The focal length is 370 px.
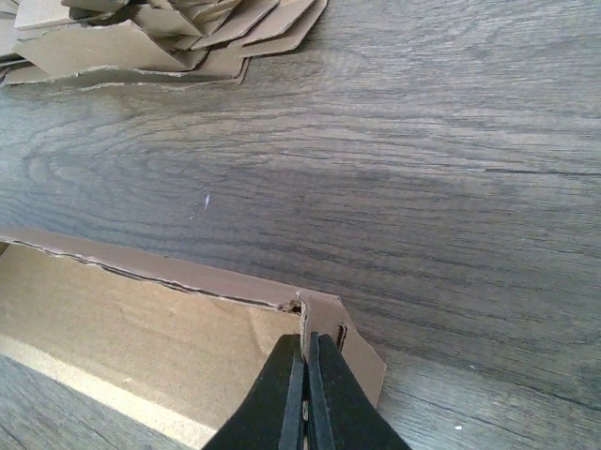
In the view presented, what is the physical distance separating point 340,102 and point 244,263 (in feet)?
0.420

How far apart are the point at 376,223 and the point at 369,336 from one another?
6.4 cm

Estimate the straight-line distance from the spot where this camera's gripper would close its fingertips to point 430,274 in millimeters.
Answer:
119

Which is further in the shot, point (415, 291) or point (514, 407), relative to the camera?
point (415, 291)

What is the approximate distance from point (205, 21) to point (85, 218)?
207 millimetres

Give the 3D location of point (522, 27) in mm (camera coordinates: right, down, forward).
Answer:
(130, -115, 211)

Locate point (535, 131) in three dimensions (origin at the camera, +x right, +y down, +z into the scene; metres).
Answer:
(0.125, -0.049, 0.191)

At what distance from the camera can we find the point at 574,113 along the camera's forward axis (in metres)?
0.185

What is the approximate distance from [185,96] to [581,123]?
292mm

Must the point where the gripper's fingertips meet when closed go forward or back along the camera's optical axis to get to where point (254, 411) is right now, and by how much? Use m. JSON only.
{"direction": "back", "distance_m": 0.036}

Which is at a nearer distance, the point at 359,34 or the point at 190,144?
the point at 359,34

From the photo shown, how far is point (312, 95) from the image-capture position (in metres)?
0.264

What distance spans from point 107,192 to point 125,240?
0.061 m

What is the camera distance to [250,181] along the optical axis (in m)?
0.265

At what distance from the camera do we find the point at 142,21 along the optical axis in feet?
1.044

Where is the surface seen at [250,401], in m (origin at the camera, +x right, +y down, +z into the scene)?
(-0.008, 0.030, 0.062)

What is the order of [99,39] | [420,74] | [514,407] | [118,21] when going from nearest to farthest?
[514,407], [420,74], [99,39], [118,21]

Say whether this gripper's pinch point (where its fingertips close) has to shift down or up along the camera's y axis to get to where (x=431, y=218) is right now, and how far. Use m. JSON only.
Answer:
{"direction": "up", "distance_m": 0.038}

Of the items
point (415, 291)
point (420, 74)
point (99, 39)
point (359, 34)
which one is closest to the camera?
point (415, 291)

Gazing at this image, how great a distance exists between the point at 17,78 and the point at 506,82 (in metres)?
0.553

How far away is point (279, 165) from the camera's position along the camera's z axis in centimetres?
25.8

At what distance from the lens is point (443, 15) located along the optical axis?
0.237 metres

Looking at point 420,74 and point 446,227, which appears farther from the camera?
point 420,74

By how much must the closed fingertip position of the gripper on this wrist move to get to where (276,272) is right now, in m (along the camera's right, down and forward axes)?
(-0.016, -0.004, 0.138)

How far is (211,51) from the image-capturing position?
316 millimetres

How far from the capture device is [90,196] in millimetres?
346

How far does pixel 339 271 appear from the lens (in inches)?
8.48
